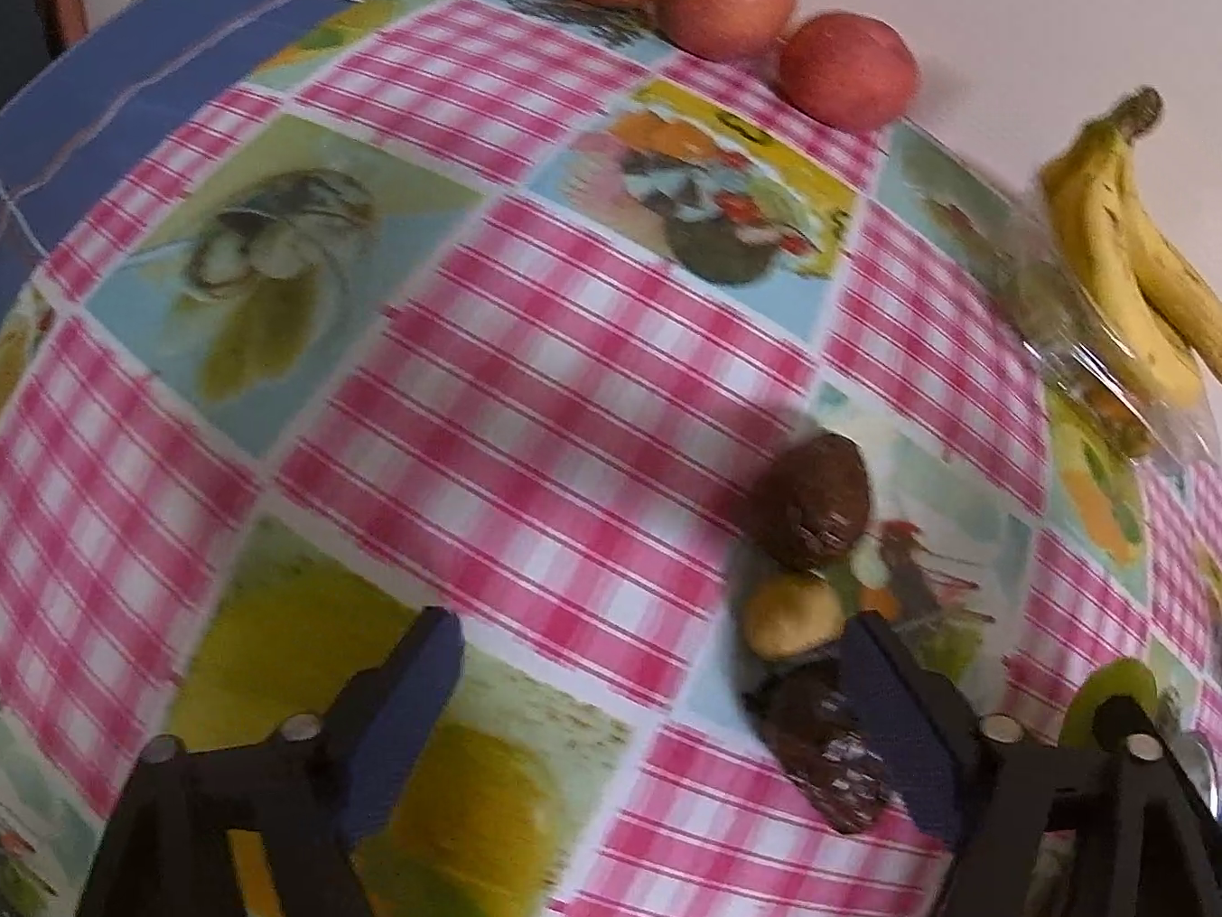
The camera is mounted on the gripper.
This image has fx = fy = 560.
(1) Distance of the brown fruit at pixel <816, 502> relative to the dark avocado at pixel <825, 746>?
Solution: 0.062 m
(2) Am I right that the small yellow fruit at pixel <793, 615> is wider than 0.07 m?
Solution: nope
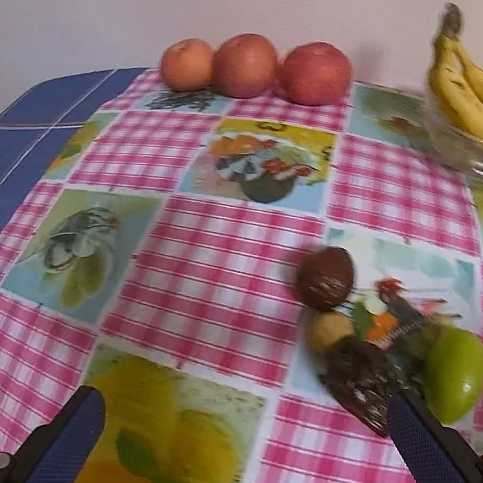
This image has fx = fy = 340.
(3) Distance of the small yellow fruit at pixel <328, 332> relative to the green fruit at pixel <455, 375>?
Solution: 0.075 m
(4) Am I right that the round brown fruit at pixel <325, 279> is wider than 0.02 m?
Solution: yep
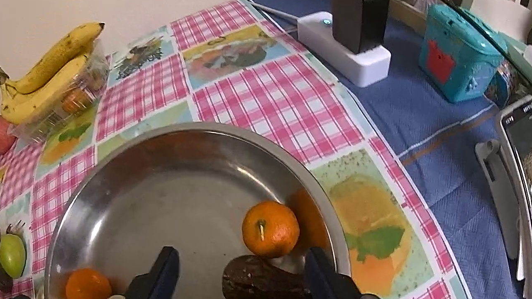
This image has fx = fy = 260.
(5) Distance of the steel bowl at pixel <174, 137> relative to the stemmed orange at pixel <270, 228>?
Solution: 0.108 m
(6) Am I right that the stemmed orange at pixel <270, 228> is wider than 0.02 m?
Solution: yep
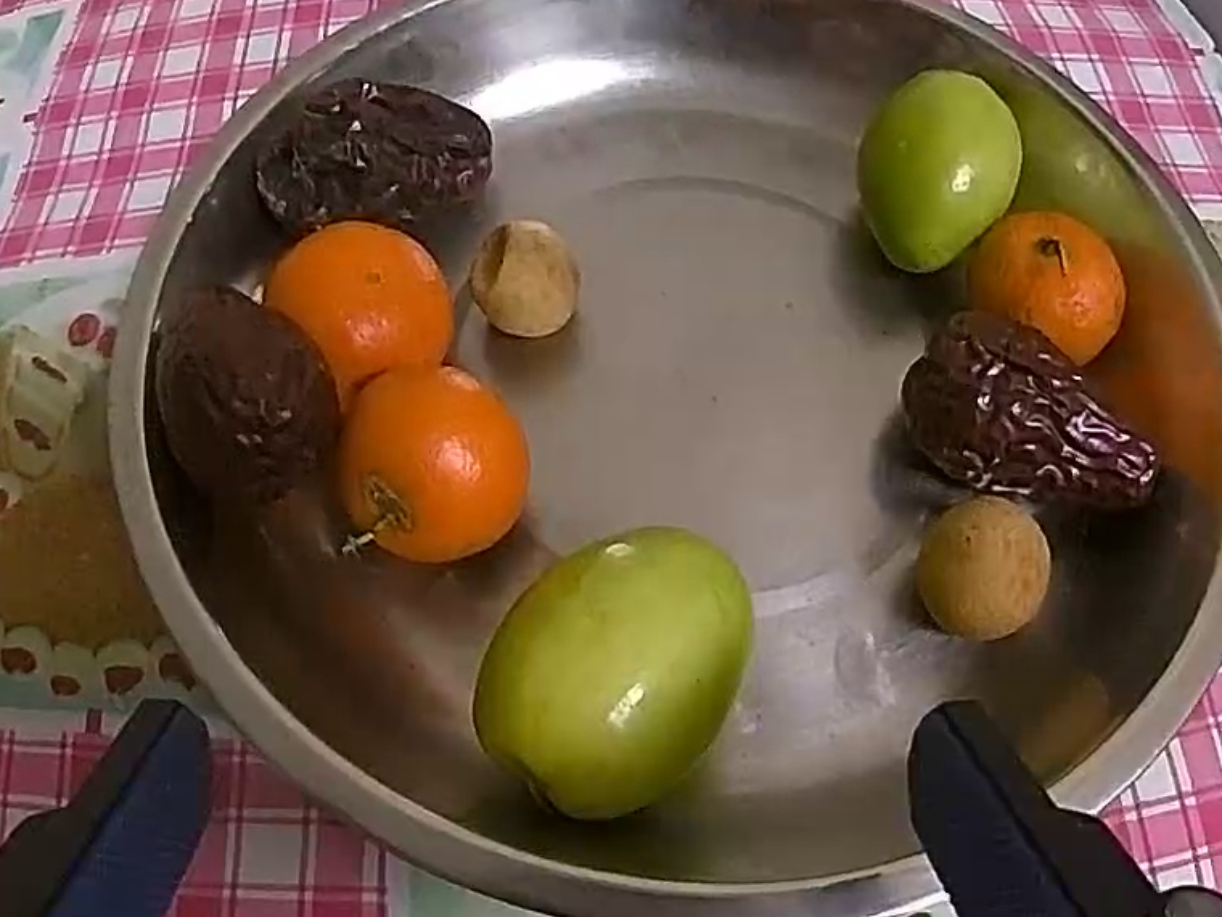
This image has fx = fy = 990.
(7) Distance of the steel bowl at pixel <1195, 369> relative to the big green fruit at pixel <616, 674>?
Solution: 0.140 m
(8) Am I right that the big green fruit at pixel <616, 674> is wider than 0.026 m?
Solution: yep
